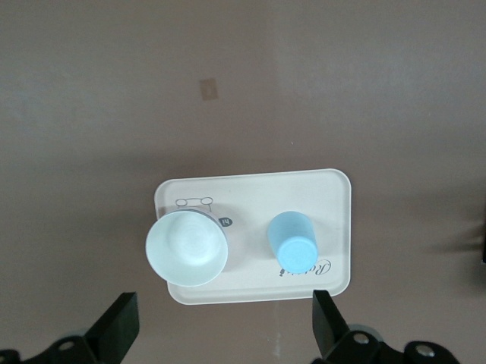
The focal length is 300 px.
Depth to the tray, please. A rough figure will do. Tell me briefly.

The tray appears at a camera distance of 0.46 meters.

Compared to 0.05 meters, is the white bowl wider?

yes

